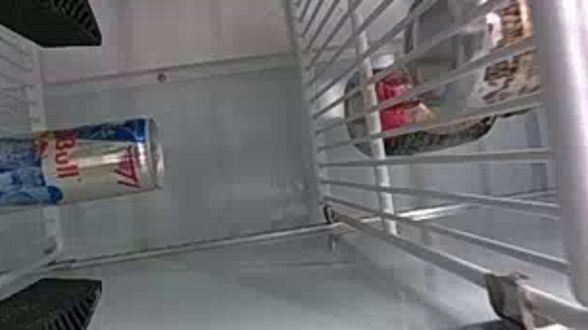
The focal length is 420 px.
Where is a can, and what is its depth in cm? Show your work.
Location: (50, 167)
Edges: (50, 131), (60, 205)
Apparent size = √((60 - 50)² + (205 - 131)²) = 75 px
Real size ≈ 5.0 cm
Distance from the camera = focal length × real size / apparent size = 420 × 5.0 / 75 = 28.0 cm
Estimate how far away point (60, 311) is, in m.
0.141
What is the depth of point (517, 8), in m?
0.159
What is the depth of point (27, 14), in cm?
14.9
